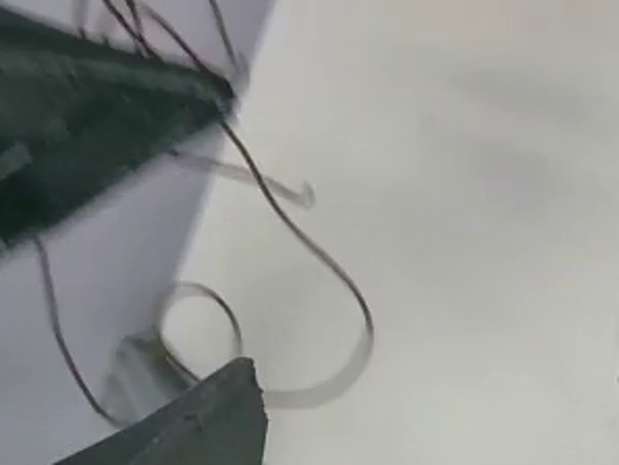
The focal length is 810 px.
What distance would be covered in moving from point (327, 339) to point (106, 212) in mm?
359

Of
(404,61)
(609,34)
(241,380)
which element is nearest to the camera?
(241,380)

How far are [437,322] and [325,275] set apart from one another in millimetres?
132

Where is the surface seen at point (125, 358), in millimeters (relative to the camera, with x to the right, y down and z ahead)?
(-180, 126, 847)

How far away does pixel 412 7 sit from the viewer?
565 millimetres

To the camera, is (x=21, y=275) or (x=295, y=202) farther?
(x=21, y=275)

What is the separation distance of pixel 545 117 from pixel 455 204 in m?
0.077

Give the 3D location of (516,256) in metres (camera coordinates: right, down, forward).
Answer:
(0.110, 0.012, 0.420)

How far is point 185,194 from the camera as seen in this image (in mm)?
861

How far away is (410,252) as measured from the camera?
499mm

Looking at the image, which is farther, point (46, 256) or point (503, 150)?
point (46, 256)

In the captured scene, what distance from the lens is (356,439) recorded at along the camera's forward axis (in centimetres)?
49.9

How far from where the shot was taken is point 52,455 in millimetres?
887

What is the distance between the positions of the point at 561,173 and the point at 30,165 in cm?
25.9

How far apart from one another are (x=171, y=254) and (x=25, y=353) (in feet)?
0.549

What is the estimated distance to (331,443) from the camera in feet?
1.703

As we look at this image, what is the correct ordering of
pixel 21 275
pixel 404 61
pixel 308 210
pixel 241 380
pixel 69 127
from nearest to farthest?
pixel 241 380, pixel 69 127, pixel 404 61, pixel 308 210, pixel 21 275

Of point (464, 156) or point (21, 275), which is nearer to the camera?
point (464, 156)

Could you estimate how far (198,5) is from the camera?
2.637 feet

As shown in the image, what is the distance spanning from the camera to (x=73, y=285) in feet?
2.762

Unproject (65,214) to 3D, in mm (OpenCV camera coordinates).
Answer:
(-74, -5, 266)

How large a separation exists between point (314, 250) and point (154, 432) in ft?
1.599

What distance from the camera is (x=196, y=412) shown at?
0.115 meters
